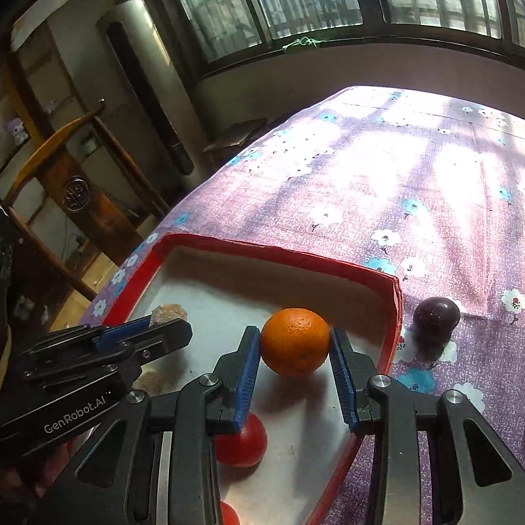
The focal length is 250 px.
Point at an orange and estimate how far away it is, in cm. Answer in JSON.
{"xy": [296, 340], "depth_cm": 11.0}
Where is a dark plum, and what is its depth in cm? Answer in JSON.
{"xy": [435, 319], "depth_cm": 11.4}
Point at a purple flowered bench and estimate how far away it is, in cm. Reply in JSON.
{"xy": [475, 202], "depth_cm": 17.4}
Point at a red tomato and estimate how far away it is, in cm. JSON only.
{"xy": [245, 442], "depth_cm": 9.5}
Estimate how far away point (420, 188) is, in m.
0.201
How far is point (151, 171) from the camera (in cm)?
154.5
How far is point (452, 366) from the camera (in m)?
0.111
